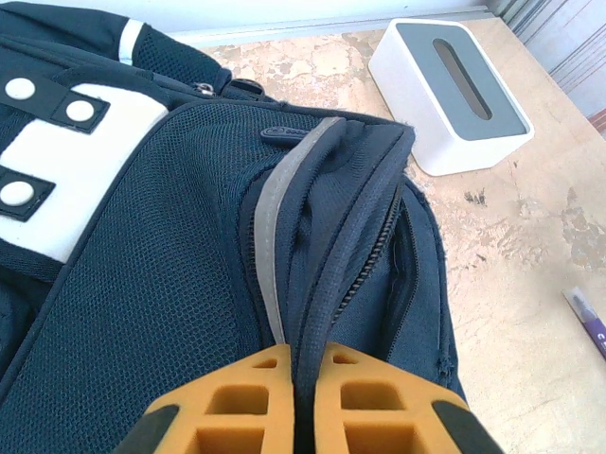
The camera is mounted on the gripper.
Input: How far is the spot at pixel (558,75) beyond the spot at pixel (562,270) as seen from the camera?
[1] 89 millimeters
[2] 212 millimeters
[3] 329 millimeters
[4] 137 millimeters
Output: 2
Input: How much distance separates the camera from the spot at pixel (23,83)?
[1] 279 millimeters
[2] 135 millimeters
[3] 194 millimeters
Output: 3
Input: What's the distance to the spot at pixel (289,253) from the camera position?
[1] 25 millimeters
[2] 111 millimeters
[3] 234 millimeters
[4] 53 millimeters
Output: 2
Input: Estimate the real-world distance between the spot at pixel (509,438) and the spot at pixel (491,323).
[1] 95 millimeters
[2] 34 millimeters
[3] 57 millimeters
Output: 1
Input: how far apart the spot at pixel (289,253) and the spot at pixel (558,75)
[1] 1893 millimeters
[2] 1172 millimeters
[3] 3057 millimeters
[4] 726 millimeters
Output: 4
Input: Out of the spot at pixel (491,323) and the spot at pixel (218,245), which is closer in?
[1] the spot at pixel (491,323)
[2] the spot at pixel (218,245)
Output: 2
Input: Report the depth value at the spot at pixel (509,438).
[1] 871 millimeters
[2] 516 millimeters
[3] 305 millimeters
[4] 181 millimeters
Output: 3
